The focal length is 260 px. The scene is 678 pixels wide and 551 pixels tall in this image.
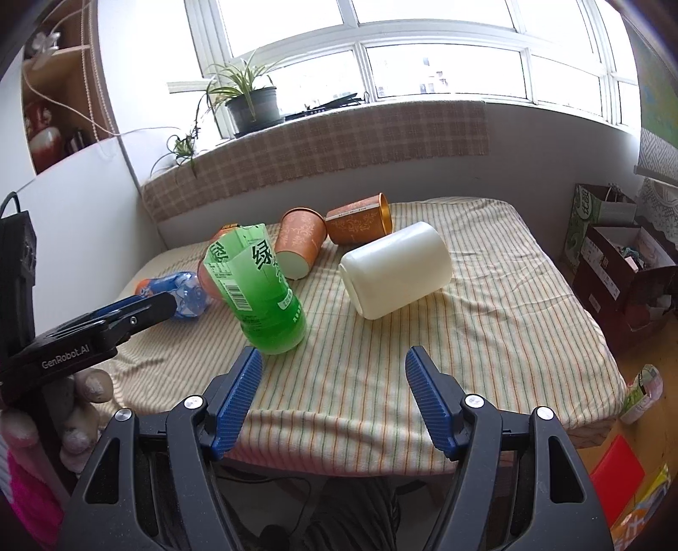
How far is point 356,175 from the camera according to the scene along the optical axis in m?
0.534

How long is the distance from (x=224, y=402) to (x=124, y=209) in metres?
0.788

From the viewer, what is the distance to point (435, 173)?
1.649 feet

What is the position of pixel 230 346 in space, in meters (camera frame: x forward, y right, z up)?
(0.278, -0.119, -0.074)

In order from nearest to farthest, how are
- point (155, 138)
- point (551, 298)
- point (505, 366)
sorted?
point (505, 366)
point (551, 298)
point (155, 138)

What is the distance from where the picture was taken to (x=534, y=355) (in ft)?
0.570

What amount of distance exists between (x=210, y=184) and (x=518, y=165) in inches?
29.63

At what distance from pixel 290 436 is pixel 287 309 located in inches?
4.43

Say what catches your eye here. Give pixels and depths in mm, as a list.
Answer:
- white cup (396,269): 226 mm

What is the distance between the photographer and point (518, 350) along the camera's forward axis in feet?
0.602

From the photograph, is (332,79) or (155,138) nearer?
(155,138)

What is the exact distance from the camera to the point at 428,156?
48.3 centimetres

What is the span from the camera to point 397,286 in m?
0.227

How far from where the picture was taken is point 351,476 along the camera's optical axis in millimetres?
157

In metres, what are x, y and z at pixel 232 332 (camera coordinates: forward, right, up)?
(0.297, -0.123, -0.060)

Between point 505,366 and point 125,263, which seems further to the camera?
point 125,263

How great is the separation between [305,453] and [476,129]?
61.0 centimetres

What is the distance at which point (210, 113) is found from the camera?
1010mm
